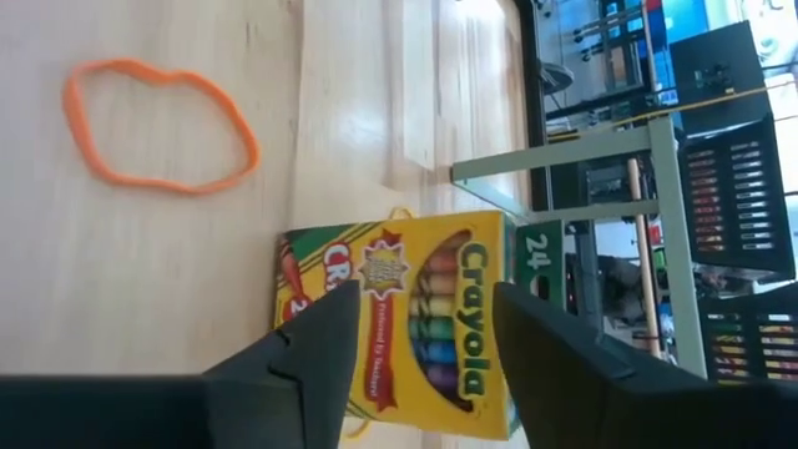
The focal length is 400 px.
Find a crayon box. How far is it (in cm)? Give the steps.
Position in the image: (428, 263)
Endpoints: (393, 221), (396, 422)
Span in pixels = √((396 − 393)² + (422 − 221)²) = 201 px
Physical span ≈ 7.2 cm
Depth = focal length × physical span ÷ span in pixels = 400 × 7.2 ÷ 201 = 14.3 cm
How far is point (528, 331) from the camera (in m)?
0.084
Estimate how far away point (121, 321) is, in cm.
12.8
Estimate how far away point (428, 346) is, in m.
0.140
